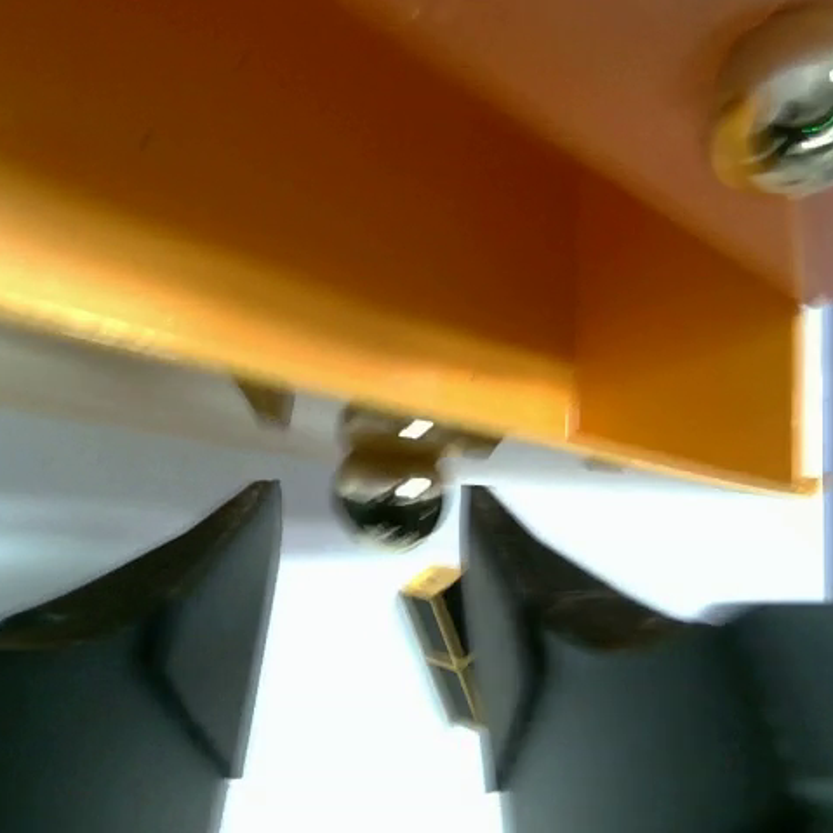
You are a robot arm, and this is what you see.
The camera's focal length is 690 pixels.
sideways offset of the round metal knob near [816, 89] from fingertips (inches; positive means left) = -2.3
